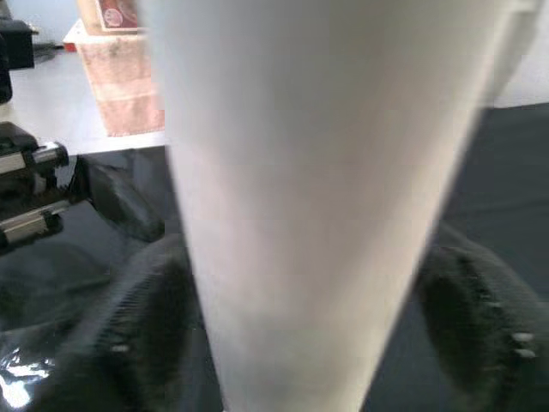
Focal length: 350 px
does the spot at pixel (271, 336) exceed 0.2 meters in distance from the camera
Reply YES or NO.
NO.

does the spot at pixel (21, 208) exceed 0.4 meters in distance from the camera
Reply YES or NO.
NO.

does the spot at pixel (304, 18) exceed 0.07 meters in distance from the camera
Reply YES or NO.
NO.

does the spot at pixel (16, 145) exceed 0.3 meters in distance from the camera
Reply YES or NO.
NO.

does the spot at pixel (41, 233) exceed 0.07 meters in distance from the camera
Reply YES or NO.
YES.

